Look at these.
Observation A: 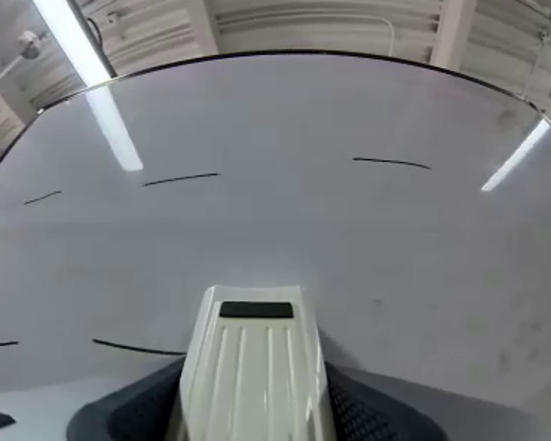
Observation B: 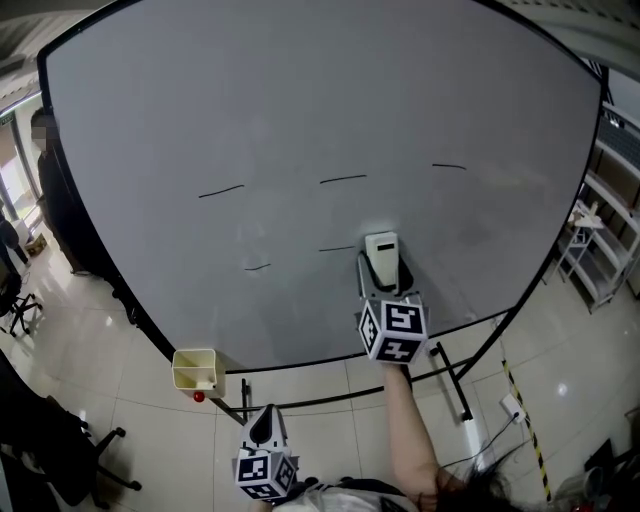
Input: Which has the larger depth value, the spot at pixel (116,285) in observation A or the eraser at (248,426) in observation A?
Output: the spot at pixel (116,285) in observation A
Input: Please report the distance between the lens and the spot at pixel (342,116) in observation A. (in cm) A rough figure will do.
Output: roughly 23 centimetres
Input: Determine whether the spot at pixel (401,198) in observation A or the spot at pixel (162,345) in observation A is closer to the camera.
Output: the spot at pixel (162,345) in observation A
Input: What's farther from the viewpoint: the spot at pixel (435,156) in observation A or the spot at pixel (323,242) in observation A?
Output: the spot at pixel (435,156) in observation A
